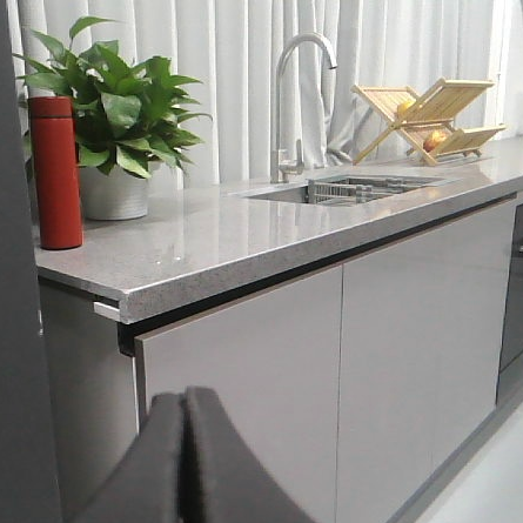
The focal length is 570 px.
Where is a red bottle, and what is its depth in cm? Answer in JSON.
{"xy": [54, 171], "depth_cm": 91.0}
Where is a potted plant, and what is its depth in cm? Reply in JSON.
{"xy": [116, 131], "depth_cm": 106.4}
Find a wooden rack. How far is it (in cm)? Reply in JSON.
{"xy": [422, 112], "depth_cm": 217.7}
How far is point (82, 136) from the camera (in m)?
1.104
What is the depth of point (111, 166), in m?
1.125
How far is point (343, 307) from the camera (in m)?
1.093
